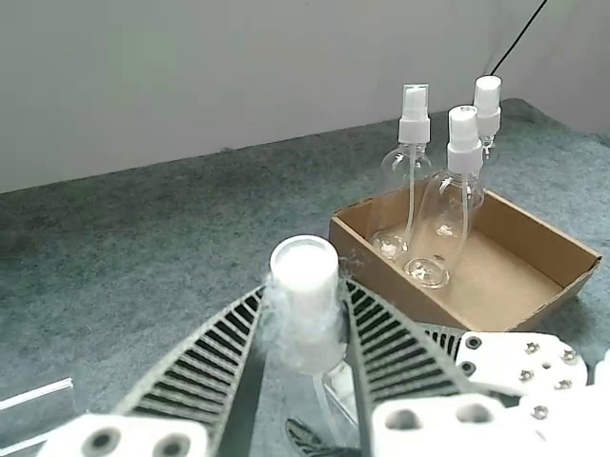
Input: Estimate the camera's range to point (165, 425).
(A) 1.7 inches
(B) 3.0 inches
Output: (B) 3.0 inches
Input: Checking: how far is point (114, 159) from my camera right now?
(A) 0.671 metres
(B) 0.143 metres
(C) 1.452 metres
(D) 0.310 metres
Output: (A) 0.671 metres
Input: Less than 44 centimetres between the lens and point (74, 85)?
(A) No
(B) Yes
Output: (A) No
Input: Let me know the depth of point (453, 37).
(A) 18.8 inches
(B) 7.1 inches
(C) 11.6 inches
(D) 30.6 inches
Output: (D) 30.6 inches
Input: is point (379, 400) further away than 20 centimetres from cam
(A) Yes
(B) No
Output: (B) No
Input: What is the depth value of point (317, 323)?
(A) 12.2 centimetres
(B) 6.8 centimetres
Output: (A) 12.2 centimetres
